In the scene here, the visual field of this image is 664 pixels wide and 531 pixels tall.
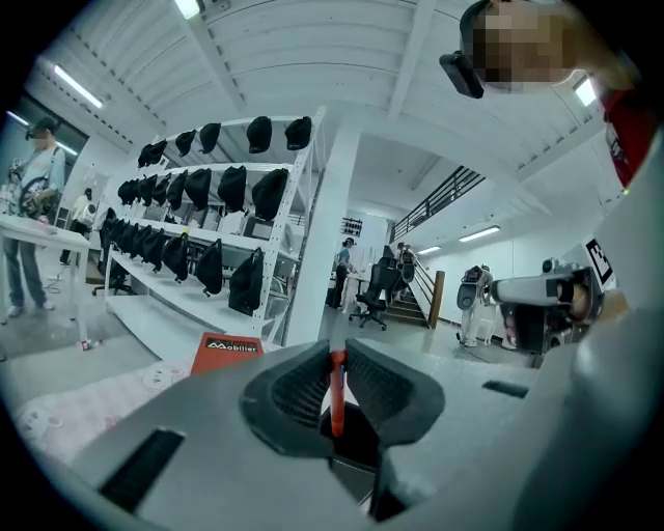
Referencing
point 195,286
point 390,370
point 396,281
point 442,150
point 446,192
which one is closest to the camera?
point 390,370

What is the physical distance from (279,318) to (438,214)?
13.896 ft

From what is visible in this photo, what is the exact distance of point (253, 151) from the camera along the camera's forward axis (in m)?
0.750

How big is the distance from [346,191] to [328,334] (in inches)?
64.17

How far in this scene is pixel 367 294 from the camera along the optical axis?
244.5 centimetres

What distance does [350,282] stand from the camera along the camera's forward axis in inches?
121.25

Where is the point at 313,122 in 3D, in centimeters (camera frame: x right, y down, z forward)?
(-11.9, -85.8, 75.3)

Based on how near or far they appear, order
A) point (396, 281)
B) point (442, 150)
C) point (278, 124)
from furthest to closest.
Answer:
point (396, 281) > point (442, 150) > point (278, 124)

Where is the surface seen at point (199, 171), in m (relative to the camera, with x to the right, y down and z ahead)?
(-0.780, -0.544, 0.669)

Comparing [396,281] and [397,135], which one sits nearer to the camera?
[397,135]

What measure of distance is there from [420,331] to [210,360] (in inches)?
127.29

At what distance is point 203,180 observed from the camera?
669 millimetres

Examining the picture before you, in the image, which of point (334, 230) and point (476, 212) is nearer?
point (334, 230)

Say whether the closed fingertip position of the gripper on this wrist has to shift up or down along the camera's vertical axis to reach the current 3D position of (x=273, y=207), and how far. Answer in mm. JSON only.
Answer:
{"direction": "up", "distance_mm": 316}

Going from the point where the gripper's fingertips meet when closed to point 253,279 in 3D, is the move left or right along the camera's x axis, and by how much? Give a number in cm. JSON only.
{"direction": "left", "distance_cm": 33.2}

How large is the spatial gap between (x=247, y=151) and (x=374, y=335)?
8.649 ft

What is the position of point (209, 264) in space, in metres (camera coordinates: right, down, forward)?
(-0.557, 0.001, 0.595)

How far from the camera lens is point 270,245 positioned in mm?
674

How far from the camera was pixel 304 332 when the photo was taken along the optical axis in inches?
44.41

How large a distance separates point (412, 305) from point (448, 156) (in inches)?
127.83

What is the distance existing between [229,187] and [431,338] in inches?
123.72

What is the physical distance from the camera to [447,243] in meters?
4.608

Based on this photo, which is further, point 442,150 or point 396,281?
point 396,281

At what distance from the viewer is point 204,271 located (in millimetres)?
584

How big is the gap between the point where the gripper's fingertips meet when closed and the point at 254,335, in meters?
0.700

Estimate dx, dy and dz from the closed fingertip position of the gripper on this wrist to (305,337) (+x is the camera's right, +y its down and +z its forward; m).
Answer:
(-0.224, 0.509, 1.025)

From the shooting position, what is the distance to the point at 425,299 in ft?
11.790
